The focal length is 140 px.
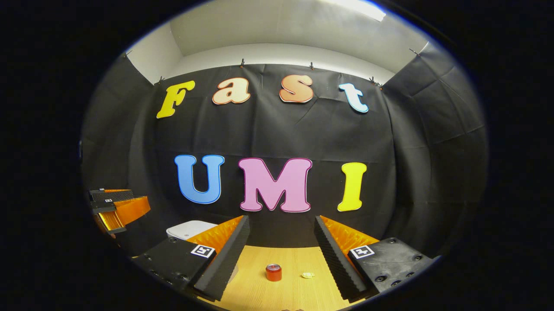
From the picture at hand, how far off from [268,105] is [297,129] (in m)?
0.232

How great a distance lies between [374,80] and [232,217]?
1692 mm

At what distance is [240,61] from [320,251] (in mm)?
1688

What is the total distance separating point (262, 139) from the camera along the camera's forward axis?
70.9cm

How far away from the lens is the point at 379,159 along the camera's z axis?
71.1 centimetres

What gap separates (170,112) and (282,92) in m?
0.747

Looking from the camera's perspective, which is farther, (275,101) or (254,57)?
(254,57)

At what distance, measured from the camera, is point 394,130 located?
28.17 inches

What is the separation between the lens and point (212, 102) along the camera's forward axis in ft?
2.370

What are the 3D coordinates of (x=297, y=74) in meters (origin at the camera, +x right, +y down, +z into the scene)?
(0.134, -0.680, 0.801)

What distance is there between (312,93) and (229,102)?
51.8 centimetres

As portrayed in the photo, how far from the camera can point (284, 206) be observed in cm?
66.8

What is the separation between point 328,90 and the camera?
2.533 feet

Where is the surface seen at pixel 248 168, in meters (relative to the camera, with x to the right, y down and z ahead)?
(-0.147, 0.054, 0.683)

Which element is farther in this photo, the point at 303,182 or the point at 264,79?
the point at 264,79

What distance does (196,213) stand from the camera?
0.658 meters

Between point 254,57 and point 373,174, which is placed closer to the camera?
point 373,174

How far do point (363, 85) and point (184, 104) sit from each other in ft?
4.329

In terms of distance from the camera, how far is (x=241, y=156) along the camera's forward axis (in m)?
0.701

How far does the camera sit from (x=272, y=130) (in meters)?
0.714

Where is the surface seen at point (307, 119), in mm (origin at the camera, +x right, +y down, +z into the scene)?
(163, -253, 732)
